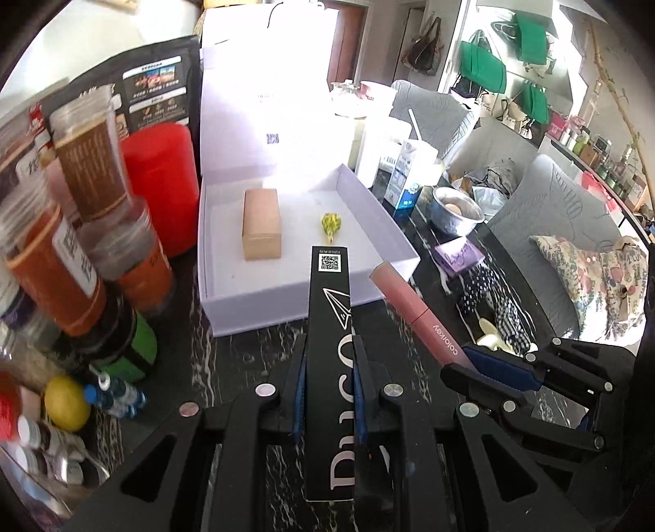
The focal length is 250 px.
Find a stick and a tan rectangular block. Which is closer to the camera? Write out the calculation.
Stick: at (331, 225), depth: about 32.8 cm
Tan rectangular block: at (262, 223), depth: about 28.2 cm
Depths: 28.2 < 32.8
Answer: tan rectangular block
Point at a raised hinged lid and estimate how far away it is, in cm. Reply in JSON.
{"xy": [235, 116], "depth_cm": 31.6}
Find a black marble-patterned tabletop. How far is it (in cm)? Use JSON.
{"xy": [253, 352], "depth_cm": 22.7}
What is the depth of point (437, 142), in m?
0.601
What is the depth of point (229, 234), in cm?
31.7
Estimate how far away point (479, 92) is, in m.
1.273
